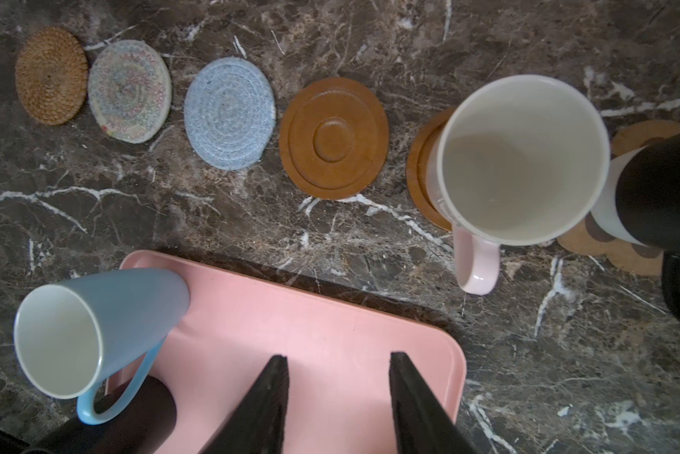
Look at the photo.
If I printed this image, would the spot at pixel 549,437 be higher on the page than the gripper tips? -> no
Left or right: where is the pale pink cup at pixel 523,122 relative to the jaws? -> right
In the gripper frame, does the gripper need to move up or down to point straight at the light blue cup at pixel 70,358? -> down
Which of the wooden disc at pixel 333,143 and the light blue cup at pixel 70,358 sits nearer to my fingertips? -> the wooden disc
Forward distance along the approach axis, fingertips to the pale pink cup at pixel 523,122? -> 10.6 cm
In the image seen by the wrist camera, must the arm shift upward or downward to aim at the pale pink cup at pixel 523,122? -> up
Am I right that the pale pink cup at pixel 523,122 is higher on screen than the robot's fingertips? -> yes
